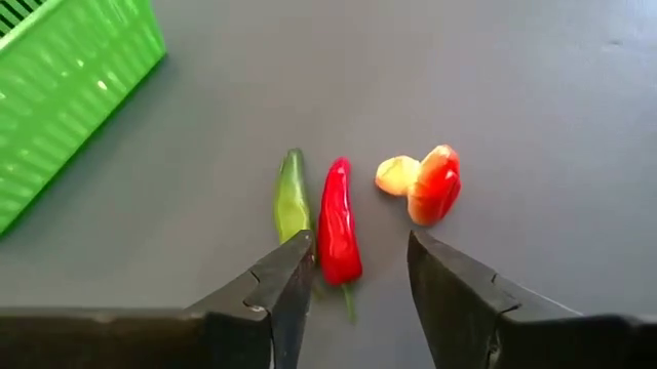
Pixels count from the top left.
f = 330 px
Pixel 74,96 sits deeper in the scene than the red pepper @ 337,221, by 0.9 inches.
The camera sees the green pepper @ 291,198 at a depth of 5.1 inches.
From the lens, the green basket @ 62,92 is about 5.4 inches away.
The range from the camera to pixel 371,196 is 5.4 inches.
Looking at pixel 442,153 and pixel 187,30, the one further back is pixel 187,30.
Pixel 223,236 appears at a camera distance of 5.3 inches.
